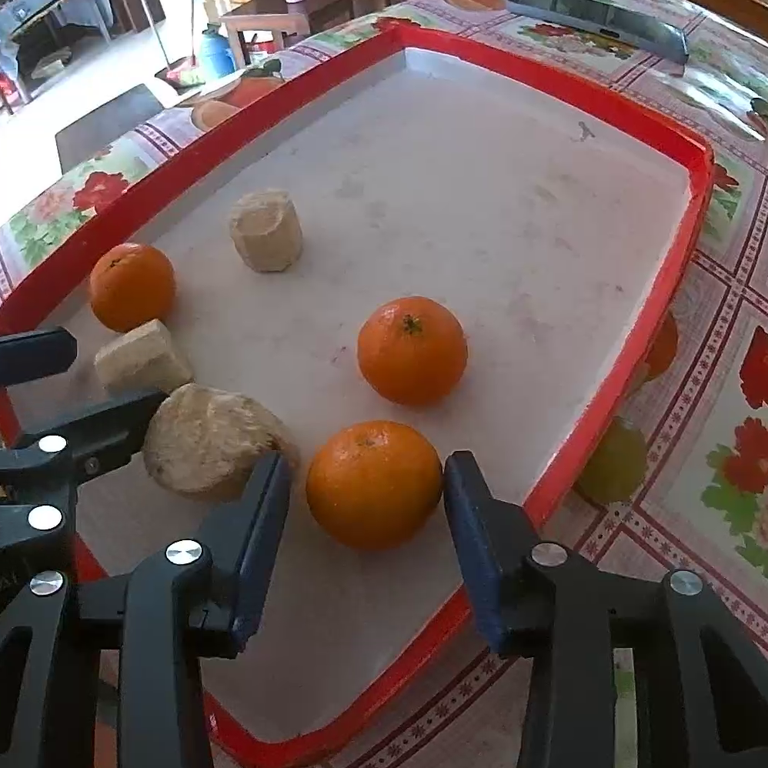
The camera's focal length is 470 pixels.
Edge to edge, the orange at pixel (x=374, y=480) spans 33 millimeters.
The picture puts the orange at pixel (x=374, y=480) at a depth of 101 millimeters.
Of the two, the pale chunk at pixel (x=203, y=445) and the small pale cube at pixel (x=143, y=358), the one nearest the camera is the pale chunk.
